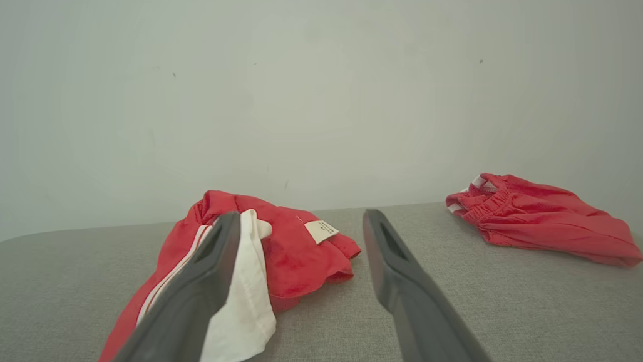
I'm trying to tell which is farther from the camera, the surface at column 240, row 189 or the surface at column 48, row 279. the surface at column 240, row 189
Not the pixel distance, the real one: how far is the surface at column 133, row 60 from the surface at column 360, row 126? 0.465 m
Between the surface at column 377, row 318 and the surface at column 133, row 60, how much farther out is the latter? 0.346 m
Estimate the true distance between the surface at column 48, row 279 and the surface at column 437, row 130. 0.664 m
